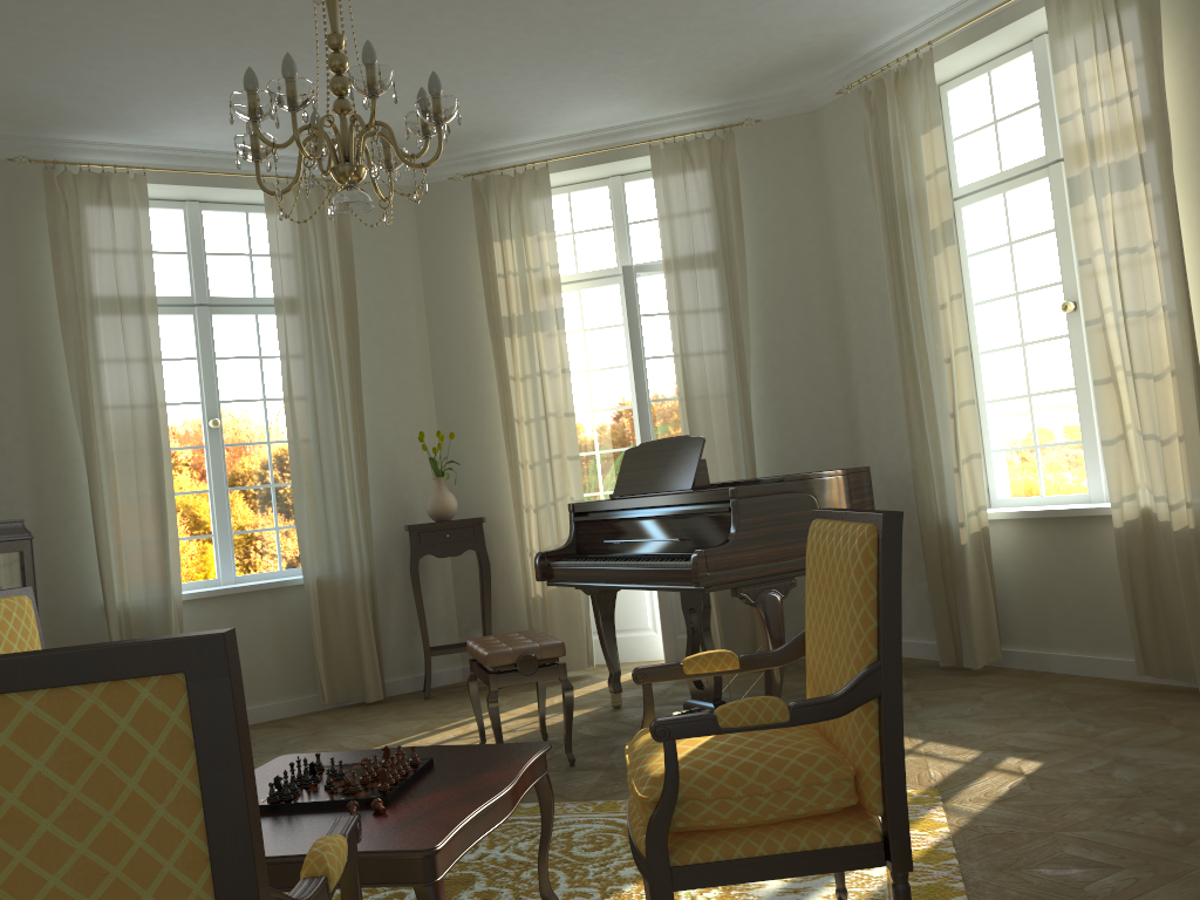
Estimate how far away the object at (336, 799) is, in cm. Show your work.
Edges: (260, 814), (433, 768)
True size ≈ 47.2 cm
Apparent size = √((433 − 260)² + (814 − 768)²) = 179 px
Focal length ≈ 1040 px
Distance = focal length × true size ÷ apparent size = 1040 × 47.2 ÷ 179 = 274.2 cm
